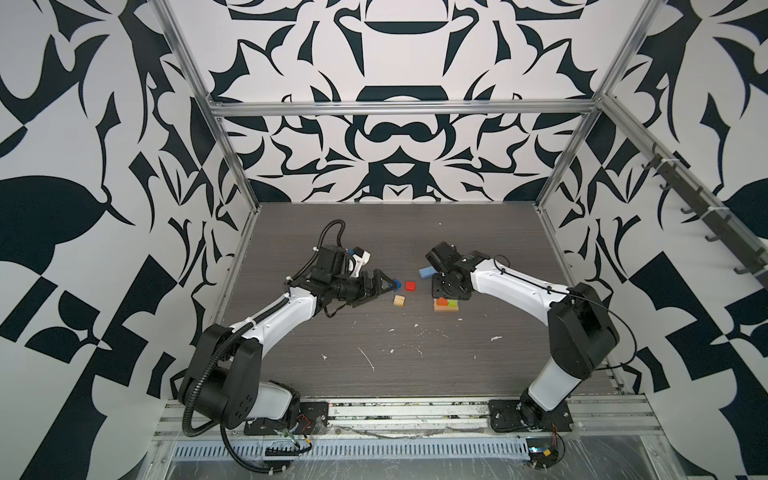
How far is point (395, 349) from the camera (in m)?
0.87
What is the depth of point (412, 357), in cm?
86.0
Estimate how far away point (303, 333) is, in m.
0.90
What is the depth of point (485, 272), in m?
0.61
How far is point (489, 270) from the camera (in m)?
0.61
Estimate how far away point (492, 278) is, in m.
0.59
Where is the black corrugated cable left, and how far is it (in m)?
(282, 299), 0.571 m
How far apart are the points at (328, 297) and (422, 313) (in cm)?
37.6
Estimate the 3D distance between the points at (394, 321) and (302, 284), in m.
0.38
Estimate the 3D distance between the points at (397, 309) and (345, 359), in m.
0.21
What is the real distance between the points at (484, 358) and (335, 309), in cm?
44.7
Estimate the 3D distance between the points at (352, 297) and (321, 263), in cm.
12.5
